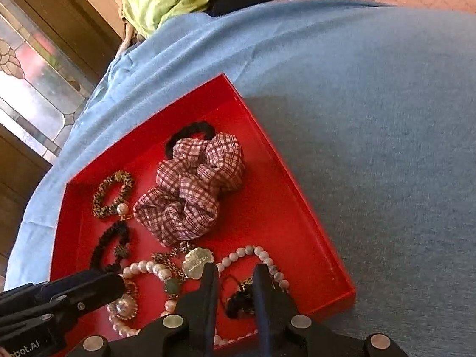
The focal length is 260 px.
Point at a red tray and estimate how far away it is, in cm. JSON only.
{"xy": [269, 214], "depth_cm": 17.5}
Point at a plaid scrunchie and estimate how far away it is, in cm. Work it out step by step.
Pixel: (177, 210)
Edges: (155, 237), (229, 134)
Size in the image = sqrt((229 - 155)**2 + (237 - 134)**2) = 127 px
Real size ~ 9.6 cm
Distance = focal length * real size / size in the image = 260 * 9.6 / 127 = 19.7 cm
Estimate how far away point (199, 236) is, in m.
0.173
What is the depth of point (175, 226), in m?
0.186
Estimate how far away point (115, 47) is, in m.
0.886
